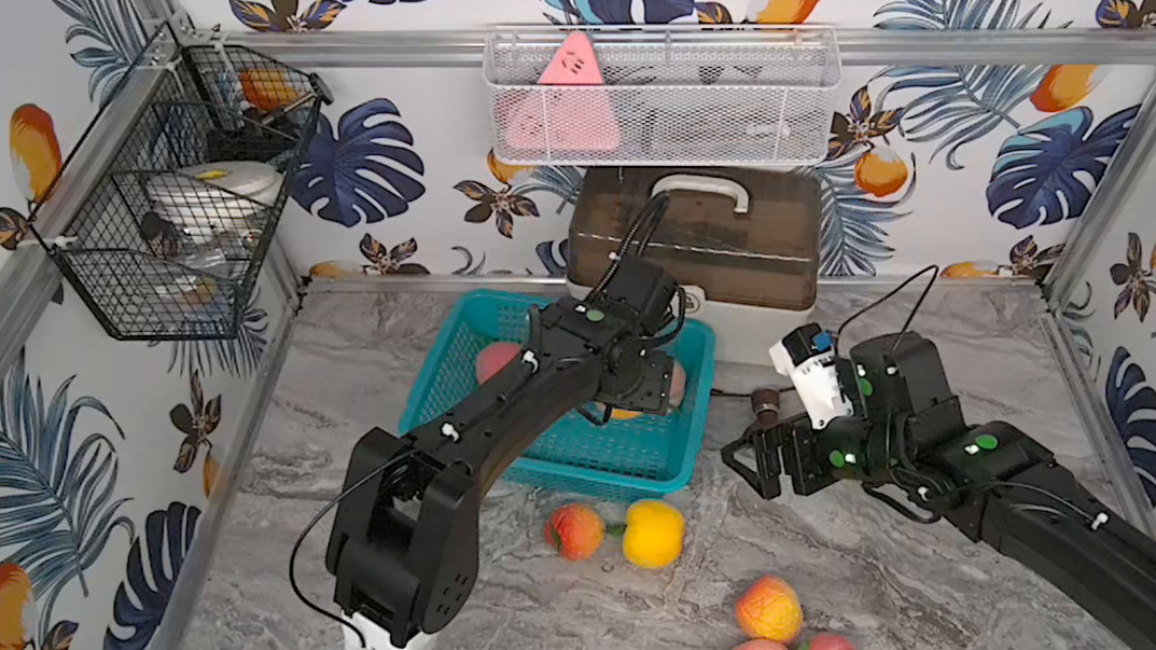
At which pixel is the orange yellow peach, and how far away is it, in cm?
(769, 608), 85.5 cm
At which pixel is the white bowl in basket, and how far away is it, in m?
(221, 206), 0.816 m
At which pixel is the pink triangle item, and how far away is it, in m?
(569, 110), 0.905 m
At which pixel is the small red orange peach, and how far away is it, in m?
(574, 530), 0.917 m
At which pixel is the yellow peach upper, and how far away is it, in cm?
(654, 534), 91.4 cm
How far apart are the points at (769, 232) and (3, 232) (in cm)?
79.7
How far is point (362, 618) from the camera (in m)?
0.577
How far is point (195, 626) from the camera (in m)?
0.914
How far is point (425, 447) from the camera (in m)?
0.558
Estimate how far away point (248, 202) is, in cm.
81.8
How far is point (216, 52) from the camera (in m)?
0.929
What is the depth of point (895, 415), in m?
0.642
